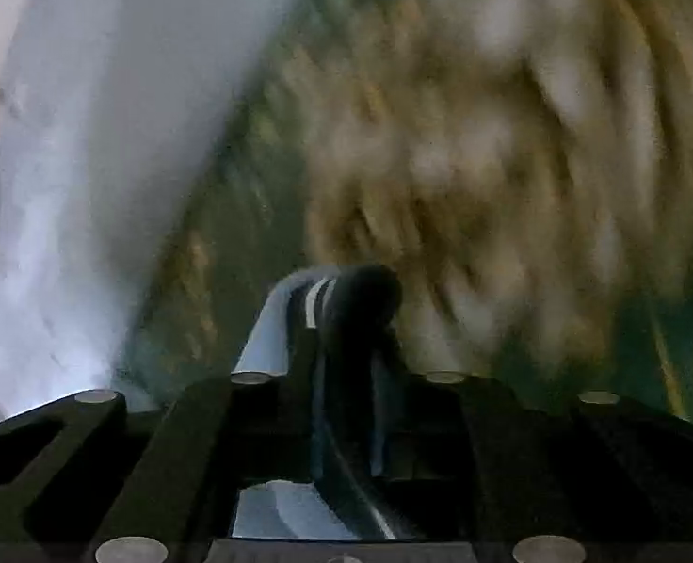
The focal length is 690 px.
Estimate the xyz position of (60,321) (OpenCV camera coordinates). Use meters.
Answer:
(-0.236, 0.038, 0.555)

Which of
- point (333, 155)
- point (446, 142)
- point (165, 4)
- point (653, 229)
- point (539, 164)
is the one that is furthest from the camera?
point (165, 4)

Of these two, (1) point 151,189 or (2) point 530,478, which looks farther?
(1) point 151,189

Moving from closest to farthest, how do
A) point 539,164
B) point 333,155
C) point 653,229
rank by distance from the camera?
point 653,229 < point 539,164 < point 333,155

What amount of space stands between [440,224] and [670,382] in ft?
0.361

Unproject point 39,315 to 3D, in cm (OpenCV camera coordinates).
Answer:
(-28.4, 3.8, 61.4)

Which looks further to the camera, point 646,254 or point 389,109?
point 389,109

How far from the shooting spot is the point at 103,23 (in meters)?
0.570

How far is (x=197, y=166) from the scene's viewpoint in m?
0.437

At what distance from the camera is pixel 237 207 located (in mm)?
407

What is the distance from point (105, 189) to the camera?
0.466 meters

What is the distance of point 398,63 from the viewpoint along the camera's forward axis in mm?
288

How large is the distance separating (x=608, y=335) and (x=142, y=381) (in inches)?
15.71

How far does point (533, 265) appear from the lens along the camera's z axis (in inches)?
8.42

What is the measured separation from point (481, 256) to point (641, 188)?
0.065m

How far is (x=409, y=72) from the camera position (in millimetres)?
280

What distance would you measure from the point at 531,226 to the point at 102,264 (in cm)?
36.1

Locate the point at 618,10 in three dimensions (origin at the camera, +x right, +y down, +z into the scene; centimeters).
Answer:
(8.4, -8.0, 19.3)

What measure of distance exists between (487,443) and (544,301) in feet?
0.440

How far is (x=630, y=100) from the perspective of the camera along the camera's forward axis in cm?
18.7

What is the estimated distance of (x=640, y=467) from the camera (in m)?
0.073

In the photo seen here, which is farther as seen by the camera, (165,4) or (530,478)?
(165,4)

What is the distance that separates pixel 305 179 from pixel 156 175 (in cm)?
14.2
